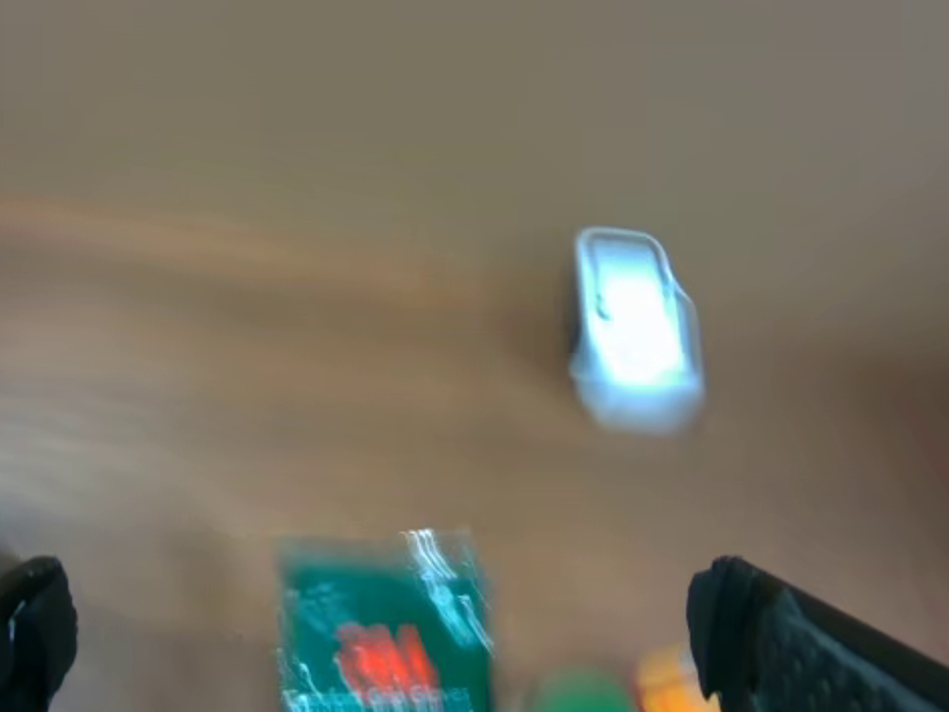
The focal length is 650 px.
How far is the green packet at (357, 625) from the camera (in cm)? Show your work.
Physical size ≈ 13.4 cm
Edge pixels: (281, 625), (486, 625)
Size in pixels = 486 − 281 = 205 px
Distance from the camera = focal length × physical size ÷ size in pixels = 650 × 13.4 ÷ 205 = 42.5 cm
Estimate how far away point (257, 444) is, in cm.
51.2
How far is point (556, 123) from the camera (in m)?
0.557
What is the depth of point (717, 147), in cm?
56.6
